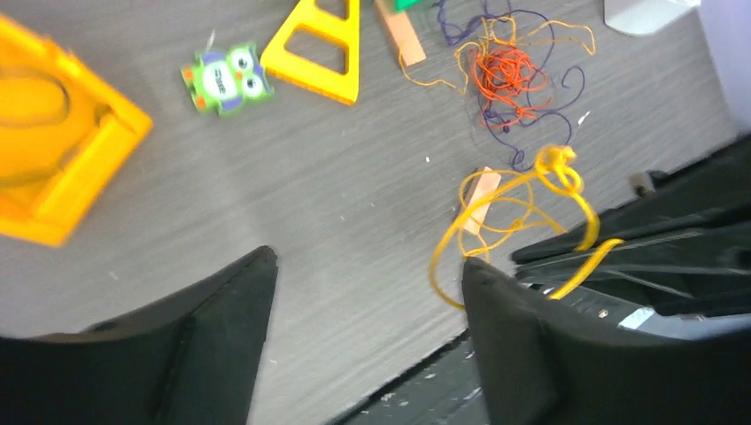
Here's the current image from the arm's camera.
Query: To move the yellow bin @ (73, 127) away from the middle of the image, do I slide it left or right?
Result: Left
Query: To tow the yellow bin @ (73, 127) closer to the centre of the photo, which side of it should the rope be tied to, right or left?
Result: Right
